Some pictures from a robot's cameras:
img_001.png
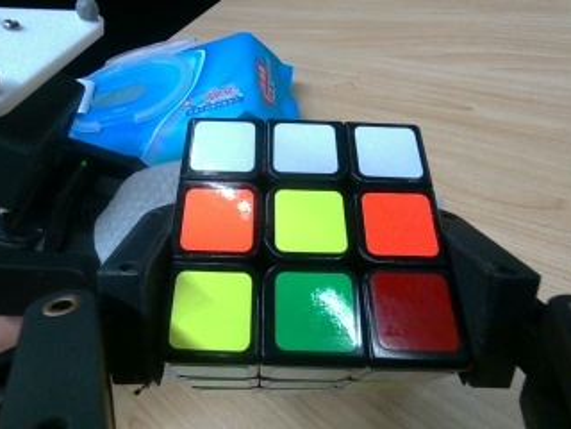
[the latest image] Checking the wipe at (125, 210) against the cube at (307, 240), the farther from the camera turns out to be the wipe.
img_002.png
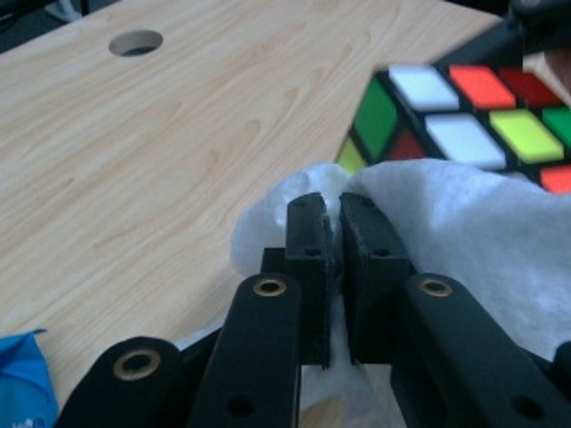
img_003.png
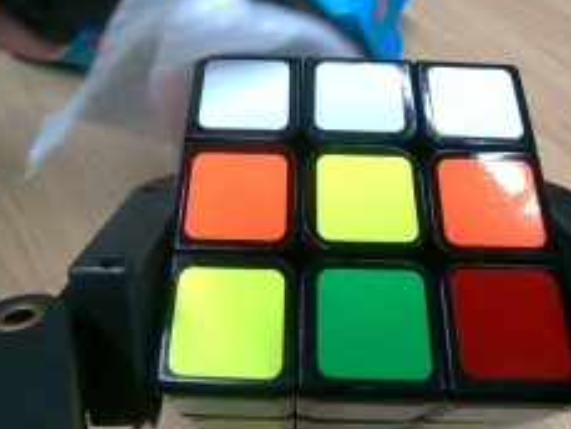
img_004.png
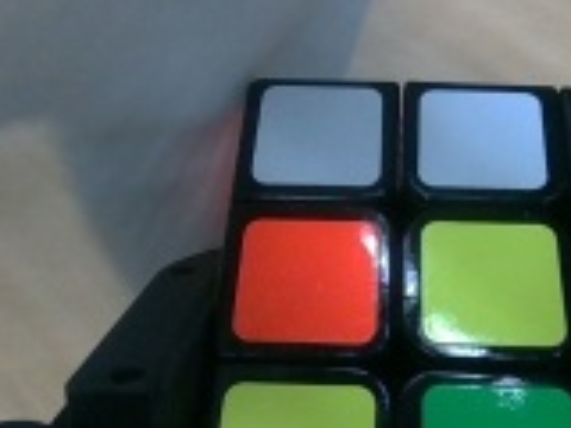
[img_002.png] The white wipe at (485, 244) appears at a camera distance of 0.076 meters.
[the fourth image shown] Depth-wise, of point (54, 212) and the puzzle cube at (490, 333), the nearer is the puzzle cube at (490, 333).
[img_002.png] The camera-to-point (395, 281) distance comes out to 0.075 meters.
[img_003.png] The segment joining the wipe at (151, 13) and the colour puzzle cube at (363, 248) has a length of 0.071 meters.
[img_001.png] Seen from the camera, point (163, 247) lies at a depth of 0.076 meters.
